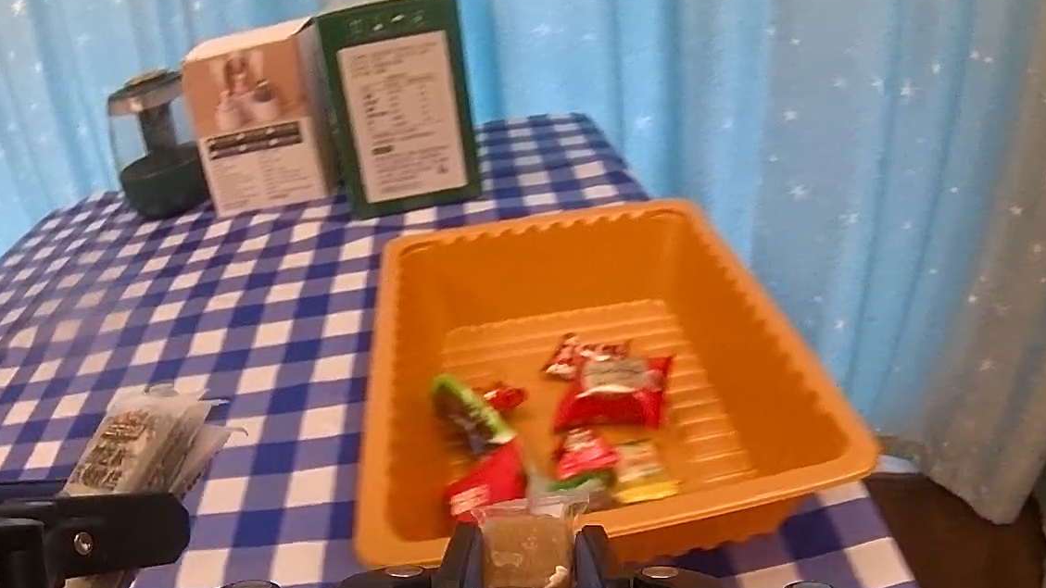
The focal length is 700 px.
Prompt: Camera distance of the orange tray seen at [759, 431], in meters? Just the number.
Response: 0.346

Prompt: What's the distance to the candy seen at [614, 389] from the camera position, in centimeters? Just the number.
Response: 36.6

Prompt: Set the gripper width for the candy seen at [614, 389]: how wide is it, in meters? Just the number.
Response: 0.035

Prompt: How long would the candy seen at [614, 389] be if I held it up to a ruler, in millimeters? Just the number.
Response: 56

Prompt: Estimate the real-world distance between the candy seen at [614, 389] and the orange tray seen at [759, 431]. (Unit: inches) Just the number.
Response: 3.1

